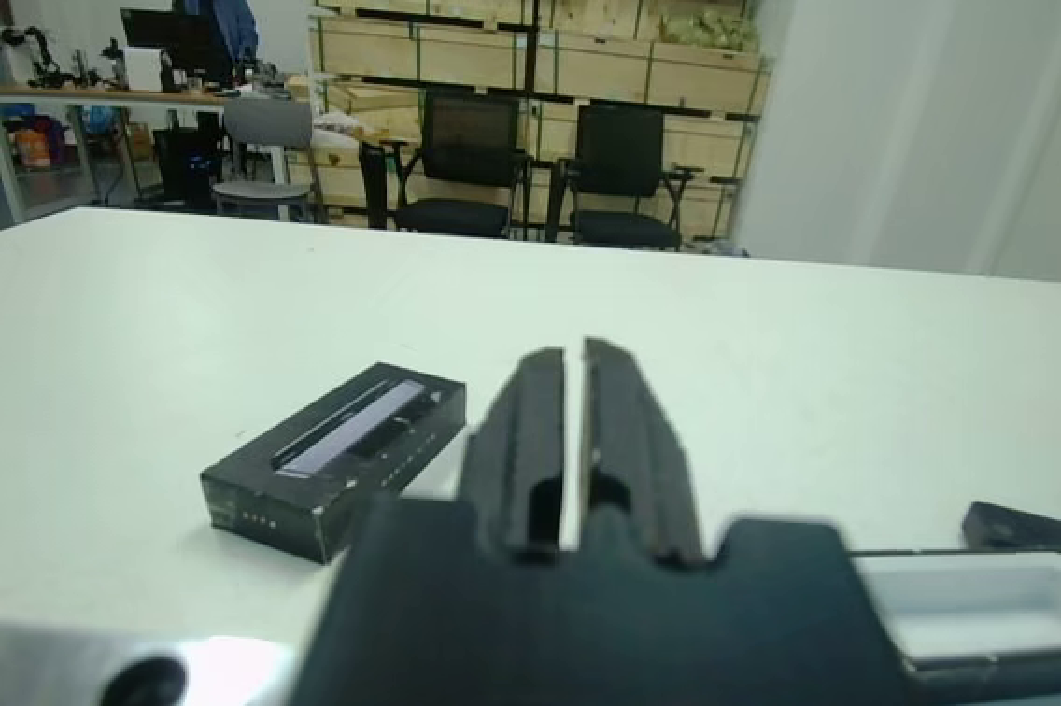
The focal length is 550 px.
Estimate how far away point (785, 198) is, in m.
2.129
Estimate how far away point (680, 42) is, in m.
2.058
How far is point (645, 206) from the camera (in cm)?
218.3
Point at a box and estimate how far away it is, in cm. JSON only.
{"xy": [288, 492], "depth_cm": 19.9}
